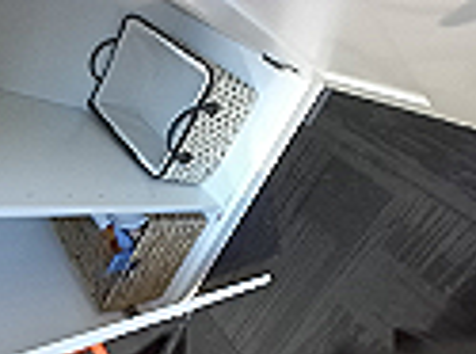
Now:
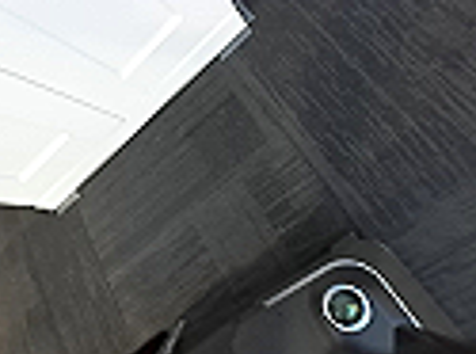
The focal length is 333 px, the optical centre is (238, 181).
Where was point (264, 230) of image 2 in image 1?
[427, 293]
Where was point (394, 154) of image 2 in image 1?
out of view
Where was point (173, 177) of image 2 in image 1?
[298, 256]
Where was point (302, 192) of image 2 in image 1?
[458, 242]
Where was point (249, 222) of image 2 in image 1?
[405, 288]
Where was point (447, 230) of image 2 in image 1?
out of view
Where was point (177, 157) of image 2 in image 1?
[295, 236]
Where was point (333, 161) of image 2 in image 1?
out of view
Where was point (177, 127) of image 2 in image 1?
[284, 205]
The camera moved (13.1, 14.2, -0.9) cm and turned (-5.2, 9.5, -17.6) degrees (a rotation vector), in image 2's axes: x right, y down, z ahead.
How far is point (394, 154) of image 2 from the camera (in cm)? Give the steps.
In image 1: out of view, so can't triangulate
Estimated depth ≈ 65.5 cm
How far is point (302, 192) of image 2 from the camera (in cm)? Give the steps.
In image 1: (458, 242)
Lens distortion: small
Corrected for the turn = (458, 242) rotated by (5.2, -9.5, 17.6) degrees = (363, 257)
Parallax in y = 257 − 192 = 65 px
Pixels from centre = 257 − 181 = 76 px
Depth = (focal length × move down − pixels from centre × move ahead) / parallax = (333 × 14.2 − 76 × (-0.9)) / 65 = (4728.6 − (-68.4)) / 65 = 4797 / 65 = 73.8 cm
